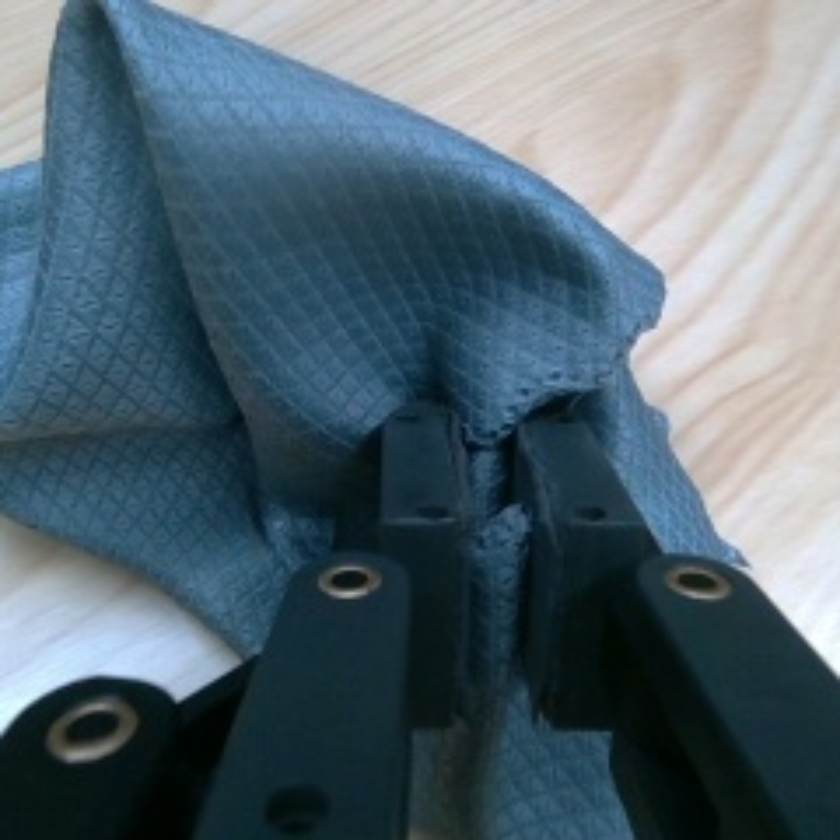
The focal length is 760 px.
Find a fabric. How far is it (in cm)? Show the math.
Pixel: (159, 309)
Endpoints: (186, 603), (497, 154)
Apparent span = sqrt((497 - 186)^2 + (603 - 154)^2) = 546 px
Physical span: about 6.8 cm
Distance from the camera = focal length * physical span / apparent span = 760 * 6.8 / 546 = 9.5 cm
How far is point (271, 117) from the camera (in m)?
0.085
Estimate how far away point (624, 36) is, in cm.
19.1
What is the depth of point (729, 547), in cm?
11.5
